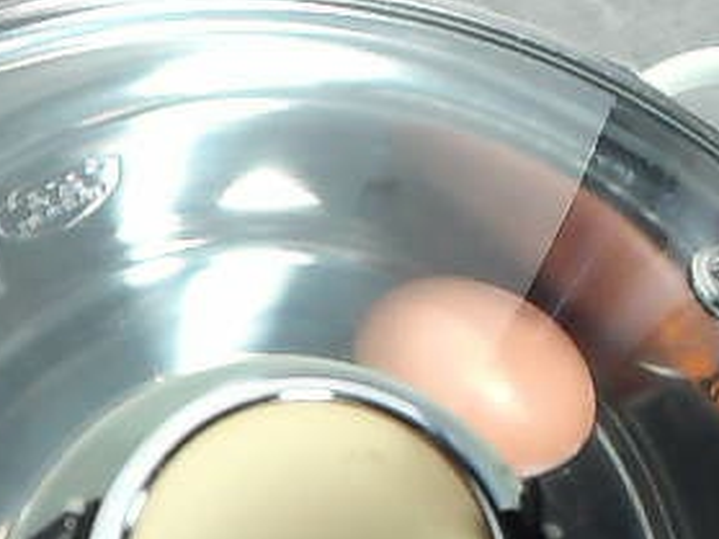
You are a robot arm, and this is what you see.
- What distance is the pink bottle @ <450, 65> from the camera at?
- There isn't a pink bottle in this view.
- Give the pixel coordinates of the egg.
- <478, 372>
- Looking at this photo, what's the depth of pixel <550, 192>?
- 22.2 cm from the camera.
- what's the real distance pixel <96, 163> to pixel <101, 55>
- 2.1 cm
